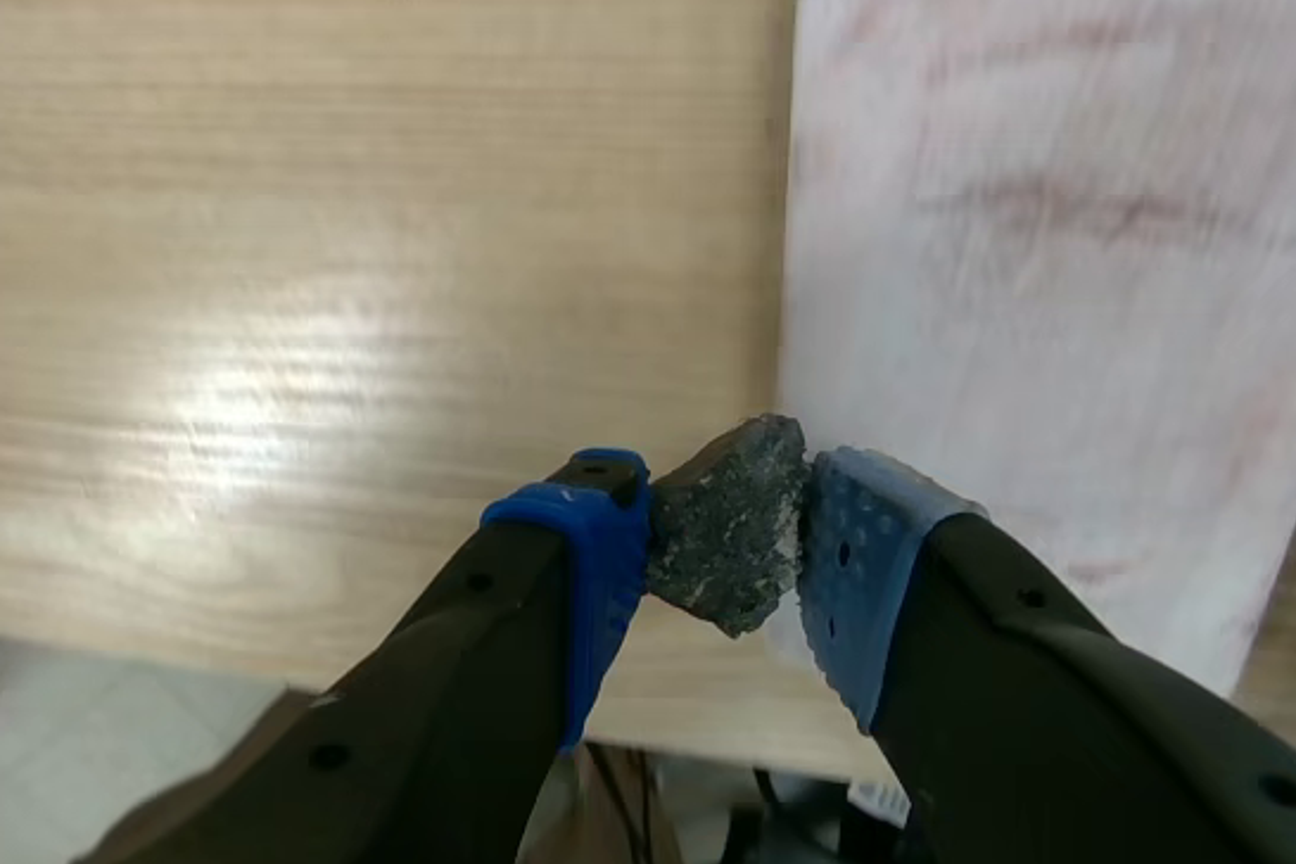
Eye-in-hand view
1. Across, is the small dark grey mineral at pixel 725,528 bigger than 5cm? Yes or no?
No
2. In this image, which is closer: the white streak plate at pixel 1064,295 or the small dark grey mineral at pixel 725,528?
white streak plate
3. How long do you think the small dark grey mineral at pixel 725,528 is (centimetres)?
3.2
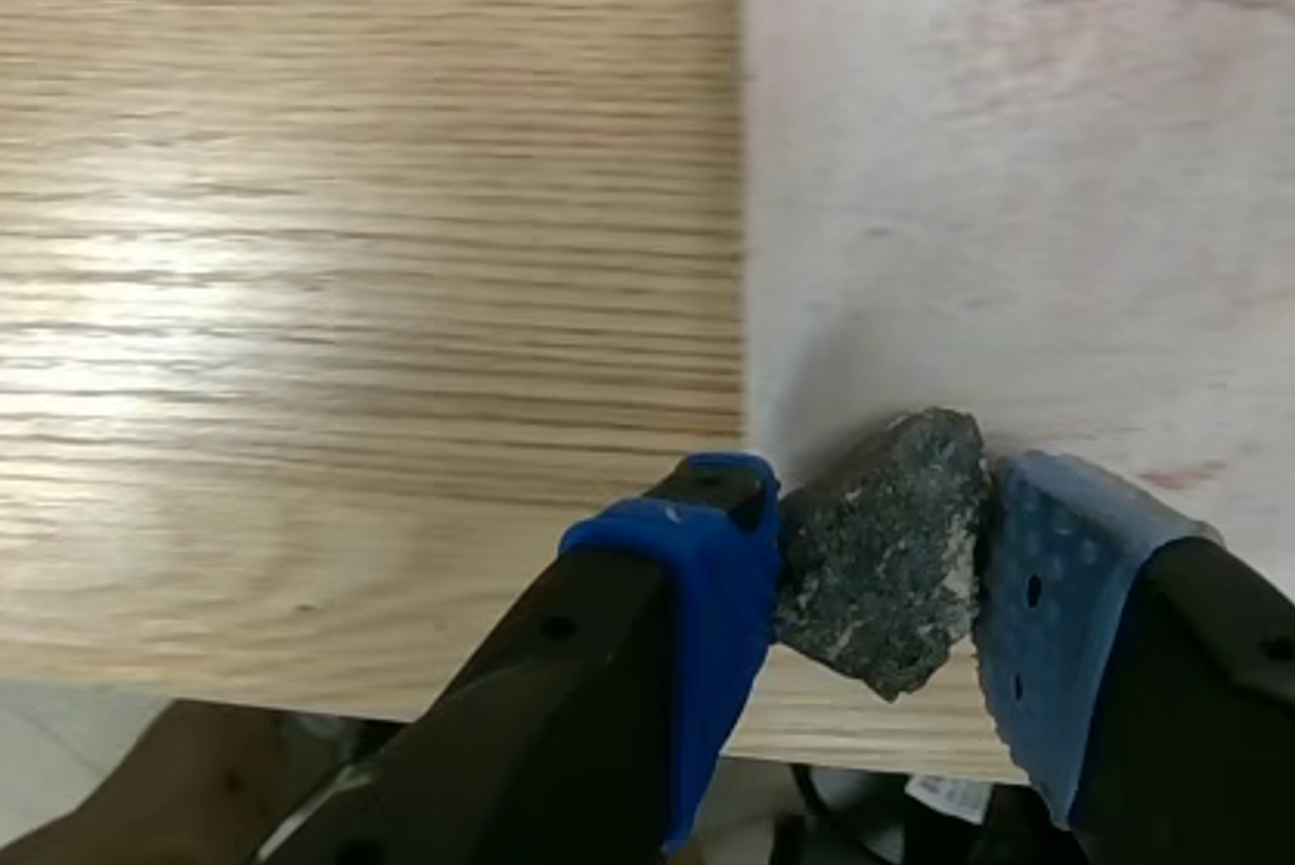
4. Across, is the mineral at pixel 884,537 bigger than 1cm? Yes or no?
Yes
